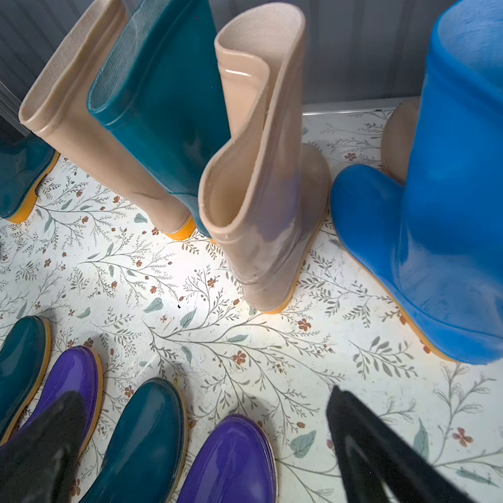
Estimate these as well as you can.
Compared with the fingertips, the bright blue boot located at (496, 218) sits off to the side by 14 cm right.
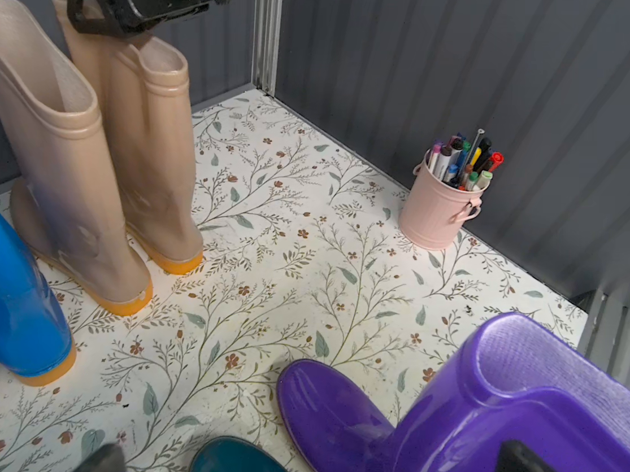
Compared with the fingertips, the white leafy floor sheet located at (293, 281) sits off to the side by 2 cm left.
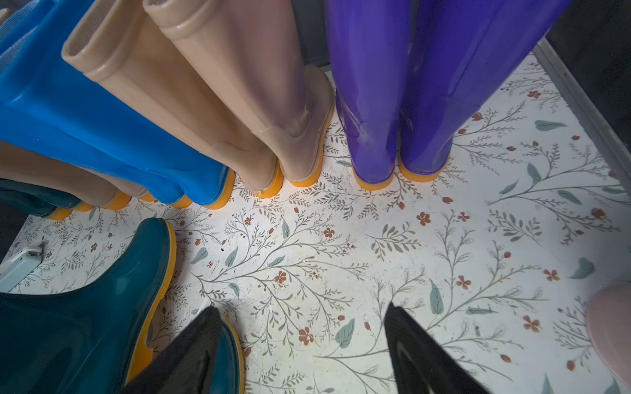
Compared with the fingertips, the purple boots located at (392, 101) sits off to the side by 7 cm right.
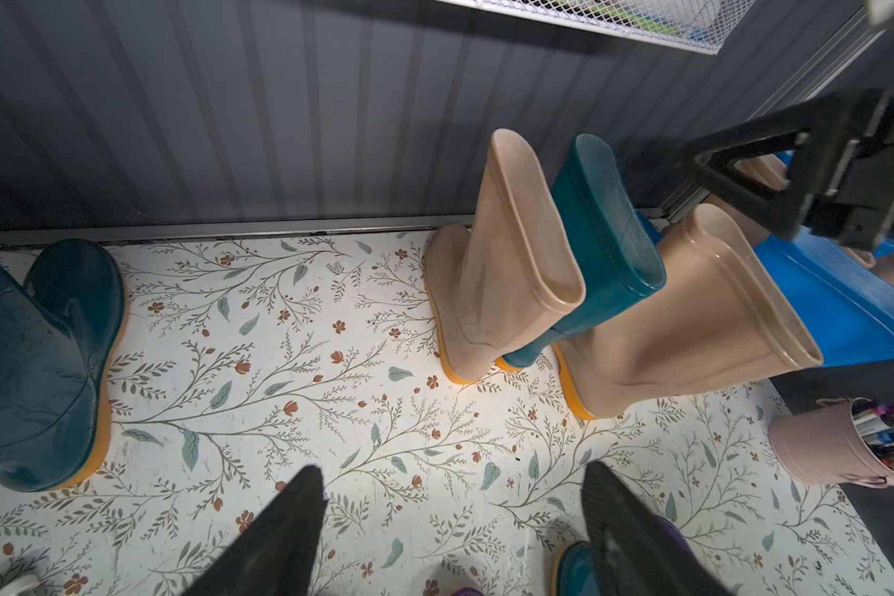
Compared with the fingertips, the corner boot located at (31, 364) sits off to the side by 30 cm left.
